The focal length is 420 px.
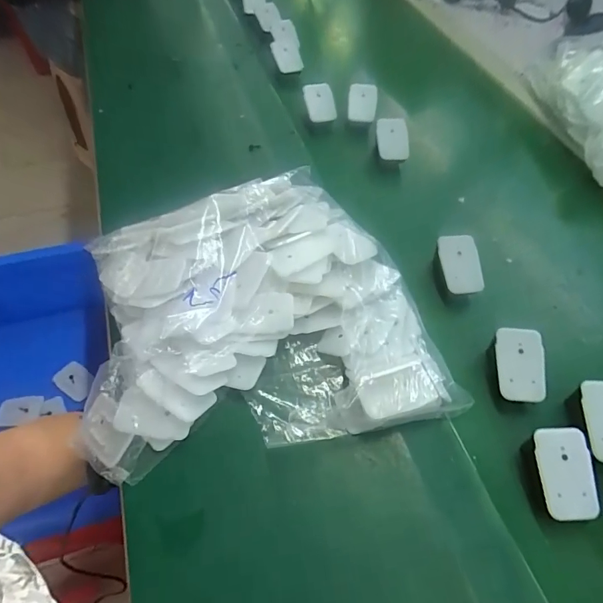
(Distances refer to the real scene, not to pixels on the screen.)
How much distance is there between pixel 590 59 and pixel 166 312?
0.66 metres

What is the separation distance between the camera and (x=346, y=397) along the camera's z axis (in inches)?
13.86

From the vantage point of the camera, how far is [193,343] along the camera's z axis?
382 mm

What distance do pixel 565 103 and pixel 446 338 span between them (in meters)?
0.38

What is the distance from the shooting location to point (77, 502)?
429mm

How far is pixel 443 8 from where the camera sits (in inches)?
35.23

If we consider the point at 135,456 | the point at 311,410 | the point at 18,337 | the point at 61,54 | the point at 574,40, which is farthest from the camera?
the point at 61,54

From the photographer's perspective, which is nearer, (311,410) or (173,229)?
(311,410)

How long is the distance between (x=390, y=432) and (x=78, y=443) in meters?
0.29

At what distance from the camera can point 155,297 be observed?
409 millimetres

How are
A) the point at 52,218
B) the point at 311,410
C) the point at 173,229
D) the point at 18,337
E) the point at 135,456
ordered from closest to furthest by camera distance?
the point at 135,456 → the point at 311,410 → the point at 173,229 → the point at 18,337 → the point at 52,218

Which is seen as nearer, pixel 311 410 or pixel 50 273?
pixel 311 410

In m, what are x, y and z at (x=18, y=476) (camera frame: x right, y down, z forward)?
(-0.247, 0.152, 0.365)

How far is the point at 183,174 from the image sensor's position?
1.29 metres

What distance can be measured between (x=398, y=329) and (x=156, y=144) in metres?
1.05

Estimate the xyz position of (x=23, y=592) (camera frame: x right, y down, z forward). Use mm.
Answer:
(-149, 156, 224)

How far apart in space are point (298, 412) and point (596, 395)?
268mm

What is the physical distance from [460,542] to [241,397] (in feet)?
0.75

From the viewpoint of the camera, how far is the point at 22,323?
675 mm

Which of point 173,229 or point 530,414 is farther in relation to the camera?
point 173,229

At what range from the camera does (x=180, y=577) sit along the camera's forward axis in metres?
0.39

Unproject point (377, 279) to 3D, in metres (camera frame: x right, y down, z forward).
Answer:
(0.081, -0.023, 0.446)

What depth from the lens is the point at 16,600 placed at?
0.718 ft
